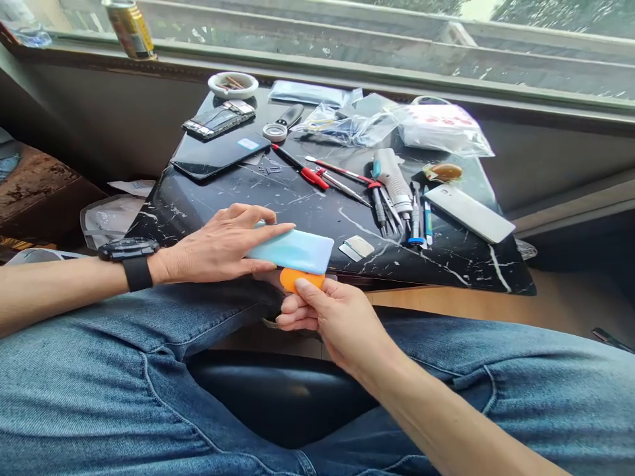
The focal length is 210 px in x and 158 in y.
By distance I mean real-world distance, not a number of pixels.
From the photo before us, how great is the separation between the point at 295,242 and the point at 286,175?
162mm

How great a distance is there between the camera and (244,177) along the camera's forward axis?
0.321 metres

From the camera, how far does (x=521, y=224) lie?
89.8cm

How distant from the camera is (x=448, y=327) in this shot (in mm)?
357

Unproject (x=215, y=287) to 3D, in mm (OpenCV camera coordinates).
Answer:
(-172, 112, 321)

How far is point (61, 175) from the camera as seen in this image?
45.1 centimetres

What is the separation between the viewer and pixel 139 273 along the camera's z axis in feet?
0.521

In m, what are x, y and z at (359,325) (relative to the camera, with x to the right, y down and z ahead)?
(0.034, 0.102, 0.195)

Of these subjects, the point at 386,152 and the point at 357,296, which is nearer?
the point at 357,296

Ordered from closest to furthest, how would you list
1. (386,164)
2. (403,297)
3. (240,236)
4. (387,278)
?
(240,236)
(387,278)
(386,164)
(403,297)

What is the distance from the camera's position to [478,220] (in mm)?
385

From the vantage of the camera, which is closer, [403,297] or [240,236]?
[240,236]

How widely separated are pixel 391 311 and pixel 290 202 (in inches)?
12.15

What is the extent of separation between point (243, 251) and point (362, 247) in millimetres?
169

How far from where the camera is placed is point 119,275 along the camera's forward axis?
143mm

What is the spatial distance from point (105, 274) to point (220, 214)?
0.460 ft

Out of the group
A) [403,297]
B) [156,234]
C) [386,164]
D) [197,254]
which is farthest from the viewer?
[403,297]

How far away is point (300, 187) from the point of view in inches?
13.37

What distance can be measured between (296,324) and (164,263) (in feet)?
0.542

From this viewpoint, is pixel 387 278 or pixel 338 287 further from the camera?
pixel 387 278

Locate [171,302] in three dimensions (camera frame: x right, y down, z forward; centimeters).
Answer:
(-18.9, 11.3, 23.3)

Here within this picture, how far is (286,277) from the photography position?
0.835ft

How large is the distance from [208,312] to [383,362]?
224mm
